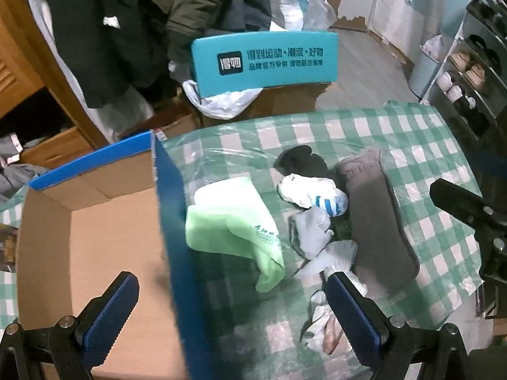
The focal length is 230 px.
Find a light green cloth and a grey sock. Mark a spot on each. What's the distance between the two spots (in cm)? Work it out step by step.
Light green cloth: at (229, 220), depth: about 27.6 cm
Grey sock: at (307, 227), depth: about 25.2 cm
Difference across the image: about 9.1 cm
Depth difference = 27.6 - 25.2 = 2.4 cm
Total distance = sqrt(difference across the image^2 + depth difference^2) = sqrt(9.1^2 + 2.4^2) = 9.4 cm
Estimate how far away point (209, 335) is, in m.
0.243
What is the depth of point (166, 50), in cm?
44.1
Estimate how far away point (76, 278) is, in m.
0.289
